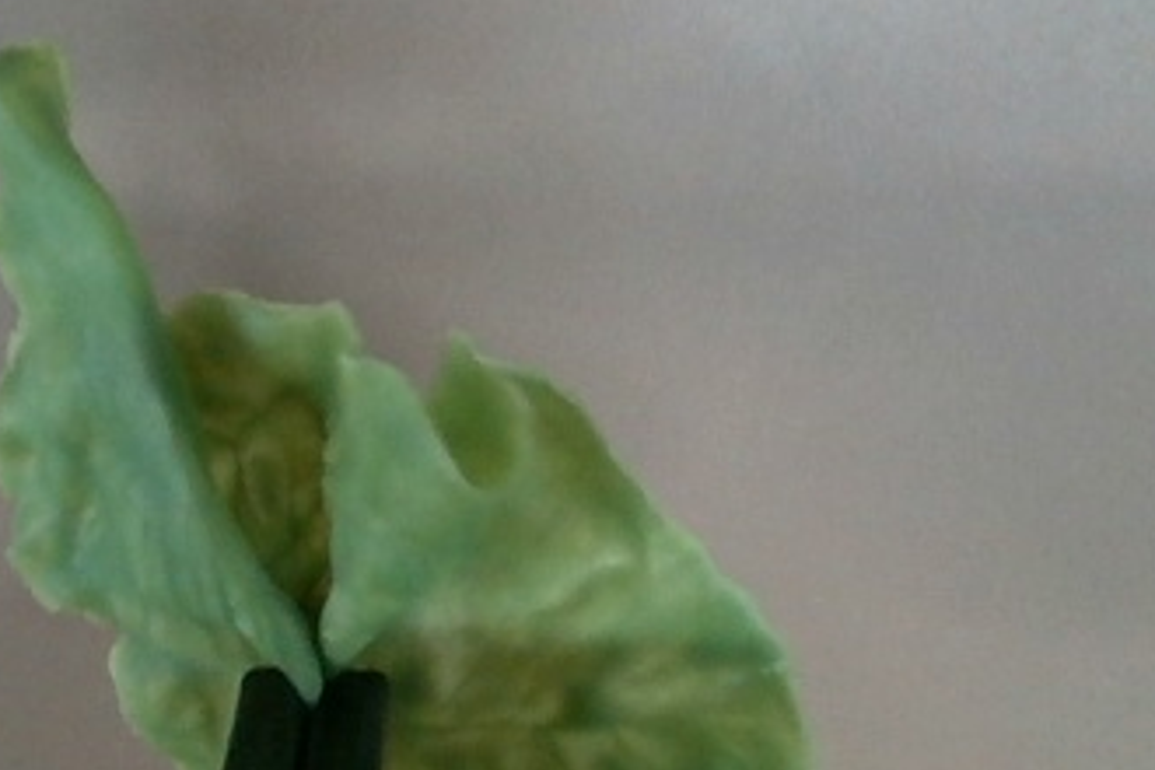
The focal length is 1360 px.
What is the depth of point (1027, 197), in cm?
28.7
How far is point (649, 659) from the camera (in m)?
0.15
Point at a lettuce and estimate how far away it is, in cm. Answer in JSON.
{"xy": [236, 484], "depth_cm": 16.2}
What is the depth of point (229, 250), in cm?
30.8
